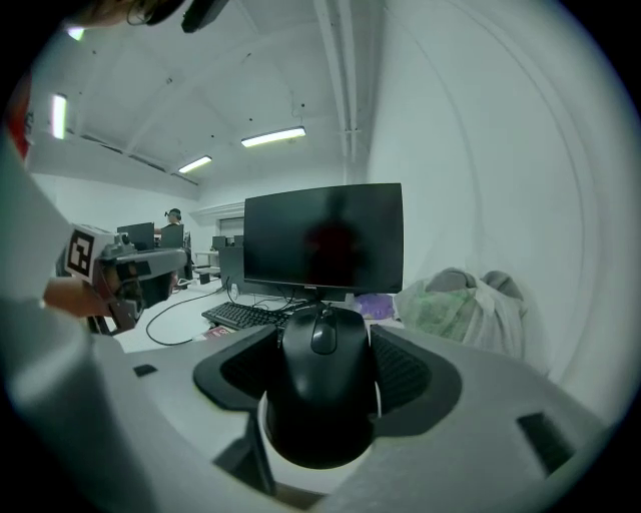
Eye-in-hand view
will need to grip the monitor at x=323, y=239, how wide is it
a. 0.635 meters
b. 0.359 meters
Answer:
b
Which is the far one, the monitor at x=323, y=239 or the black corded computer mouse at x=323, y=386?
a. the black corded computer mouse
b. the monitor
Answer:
b
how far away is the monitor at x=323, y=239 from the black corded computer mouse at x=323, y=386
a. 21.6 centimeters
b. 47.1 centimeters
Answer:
b
